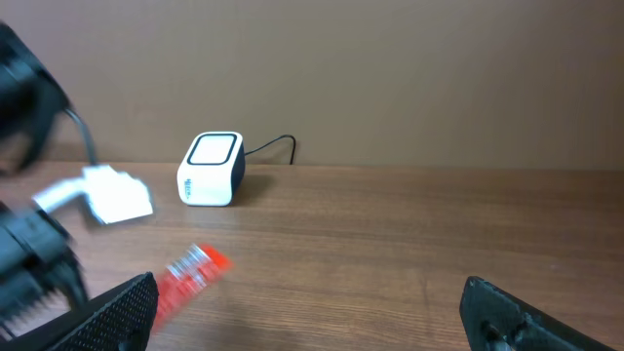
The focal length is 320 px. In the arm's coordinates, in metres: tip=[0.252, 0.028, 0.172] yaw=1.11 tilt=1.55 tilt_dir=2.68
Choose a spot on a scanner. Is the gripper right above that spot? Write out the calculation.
Scanner: pixel (211, 168)
Where the gripper would land: below the image
Gap right in the image ≈ -0.159 m
Gap up in the image ≈ 0.382 m
Image right, in the arm's axes = (cos(yaw), sin(yaw)) = (cos(1.11), sin(1.11)) = (0.445, 0.896)
Image up, in the arm's axes = (-sin(yaw), cos(yaw)) = (-0.896, 0.445)
Move = gap right × image right + gap up × image up = -0.159 × (0.445, 0.896) + 0.382 × (-0.896, 0.445) = (-0.413, 0.028) m
New position = tip + move = (0.252, 0.028) + (-0.413, 0.028) = (-0.161, 0.056) m
Length of the move = √((-0.413)² + 0.028²) = 0.414 m
Lined up (within 0.02 m)? 0.414 ≥ 0.02, so no
